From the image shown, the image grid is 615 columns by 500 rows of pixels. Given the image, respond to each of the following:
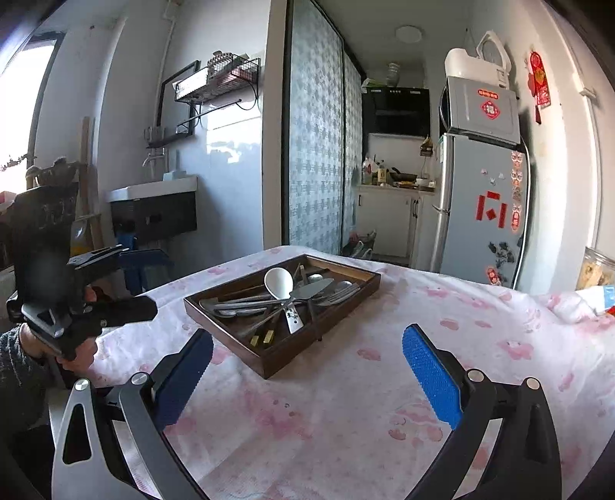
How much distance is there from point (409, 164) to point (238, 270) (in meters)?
2.410

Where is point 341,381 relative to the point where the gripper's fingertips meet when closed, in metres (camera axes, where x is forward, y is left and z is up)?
(0.083, -0.034, -0.085)

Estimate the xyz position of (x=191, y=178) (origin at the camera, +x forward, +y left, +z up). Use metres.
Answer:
(0.942, 0.523, 0.368)

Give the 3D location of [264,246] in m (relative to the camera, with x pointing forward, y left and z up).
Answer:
(0.909, 0.165, 0.051)

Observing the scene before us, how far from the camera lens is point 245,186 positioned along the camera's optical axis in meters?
0.859

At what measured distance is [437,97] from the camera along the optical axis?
163.7 cm

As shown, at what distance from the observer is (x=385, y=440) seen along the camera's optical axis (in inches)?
5.58

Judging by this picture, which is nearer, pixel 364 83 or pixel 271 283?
pixel 271 283

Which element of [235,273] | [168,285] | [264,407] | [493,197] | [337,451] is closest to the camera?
[337,451]

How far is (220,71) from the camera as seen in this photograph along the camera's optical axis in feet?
1.985

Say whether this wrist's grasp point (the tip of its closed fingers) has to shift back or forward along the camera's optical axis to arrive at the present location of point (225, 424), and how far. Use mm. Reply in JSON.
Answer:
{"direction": "forward", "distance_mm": 26}

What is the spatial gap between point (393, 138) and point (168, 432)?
2.790 meters

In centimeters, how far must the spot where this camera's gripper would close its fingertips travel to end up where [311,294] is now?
18.9

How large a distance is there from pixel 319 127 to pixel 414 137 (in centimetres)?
145.0

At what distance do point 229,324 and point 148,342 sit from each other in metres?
0.116

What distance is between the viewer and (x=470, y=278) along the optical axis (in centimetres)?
79.9

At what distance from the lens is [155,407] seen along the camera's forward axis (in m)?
0.057

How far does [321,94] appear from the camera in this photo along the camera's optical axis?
122.8cm

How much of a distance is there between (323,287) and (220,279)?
8.76 inches

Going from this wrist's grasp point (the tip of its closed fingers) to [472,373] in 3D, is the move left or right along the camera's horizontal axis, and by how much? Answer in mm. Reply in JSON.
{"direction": "right", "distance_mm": 61}

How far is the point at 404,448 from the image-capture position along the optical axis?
0.130 metres

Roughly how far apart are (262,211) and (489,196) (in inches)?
34.87

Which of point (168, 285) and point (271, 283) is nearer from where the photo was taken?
point (271, 283)

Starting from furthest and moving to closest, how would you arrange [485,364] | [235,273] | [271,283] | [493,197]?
[493,197] > [235,273] > [271,283] > [485,364]

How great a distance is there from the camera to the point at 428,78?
63.98 inches

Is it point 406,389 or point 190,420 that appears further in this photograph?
point 406,389

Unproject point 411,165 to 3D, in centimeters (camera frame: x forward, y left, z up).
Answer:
(224.4, -113.3, 101.5)
